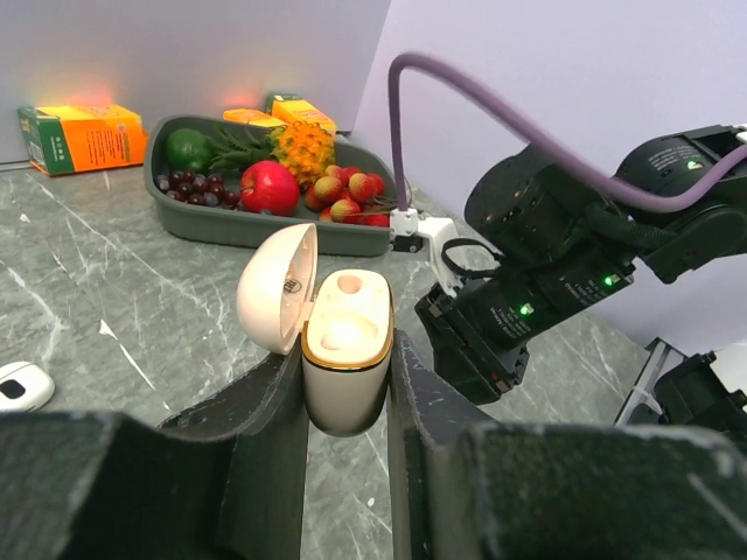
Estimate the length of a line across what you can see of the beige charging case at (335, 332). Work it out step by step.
Actual span ≈ 5.1 cm
Opposite edges: (266, 240), (385, 398)
Span in the image = √((385 − 266)² + (398 − 240)²) = 198 px
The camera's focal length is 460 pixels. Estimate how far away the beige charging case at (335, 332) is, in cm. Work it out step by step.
Distance from the camera = focal length × actual span / span in the image = 460 × 5.1 / 198 = 11.8 cm
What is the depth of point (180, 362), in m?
0.43
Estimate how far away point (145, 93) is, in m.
0.67
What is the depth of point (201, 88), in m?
0.73
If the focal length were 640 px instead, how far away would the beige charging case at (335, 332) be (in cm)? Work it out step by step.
Distance from the camera = focal length × actual span / span in the image = 640 × 5.1 / 198 = 16.5 cm
